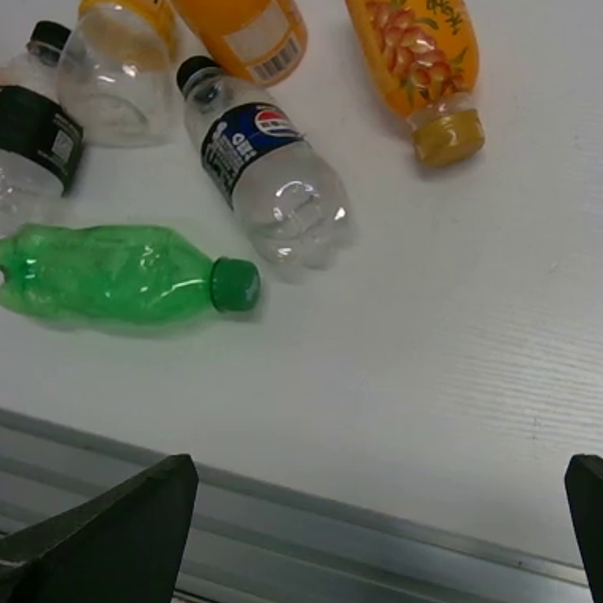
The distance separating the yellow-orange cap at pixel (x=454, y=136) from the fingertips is 24.6cm.
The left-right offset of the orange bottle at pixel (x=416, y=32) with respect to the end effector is 1.9cm right.
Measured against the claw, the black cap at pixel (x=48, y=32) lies left.
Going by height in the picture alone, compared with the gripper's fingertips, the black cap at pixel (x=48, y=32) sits higher.
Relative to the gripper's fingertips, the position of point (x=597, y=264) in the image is higher.
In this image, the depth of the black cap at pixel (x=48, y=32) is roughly 40.0cm.
